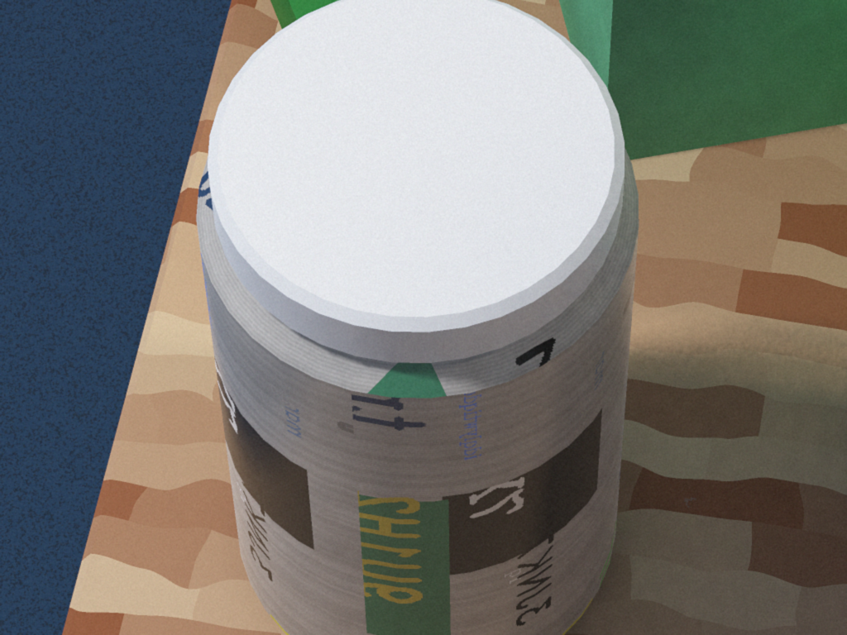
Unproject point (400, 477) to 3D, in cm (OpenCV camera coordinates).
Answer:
(-0.4, 3.1, 63.8)

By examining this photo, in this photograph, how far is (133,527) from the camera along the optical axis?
747mm

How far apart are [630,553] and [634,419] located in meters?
0.035

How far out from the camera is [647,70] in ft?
2.517

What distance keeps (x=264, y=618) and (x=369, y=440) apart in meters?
0.118

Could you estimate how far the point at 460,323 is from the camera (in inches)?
23.54

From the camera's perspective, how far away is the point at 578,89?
623 millimetres

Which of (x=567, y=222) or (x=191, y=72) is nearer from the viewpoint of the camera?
(x=567, y=222)

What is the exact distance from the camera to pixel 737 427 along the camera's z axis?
29.86 inches

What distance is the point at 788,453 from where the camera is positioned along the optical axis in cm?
75.5

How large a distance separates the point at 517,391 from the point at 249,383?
0.055m

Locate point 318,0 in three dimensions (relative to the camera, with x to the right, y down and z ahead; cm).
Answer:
(-2.5, -7.6, 79.3)

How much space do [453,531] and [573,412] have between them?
0.038 m

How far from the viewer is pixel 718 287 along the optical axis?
0.778 metres

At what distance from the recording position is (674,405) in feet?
2.499

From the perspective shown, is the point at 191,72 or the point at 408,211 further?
the point at 191,72

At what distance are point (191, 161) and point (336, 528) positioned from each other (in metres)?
0.164

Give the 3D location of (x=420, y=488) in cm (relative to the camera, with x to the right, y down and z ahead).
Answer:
(-0.1, 3.3, 64.1)

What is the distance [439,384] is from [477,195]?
0.036 m

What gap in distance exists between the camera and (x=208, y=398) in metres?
0.764
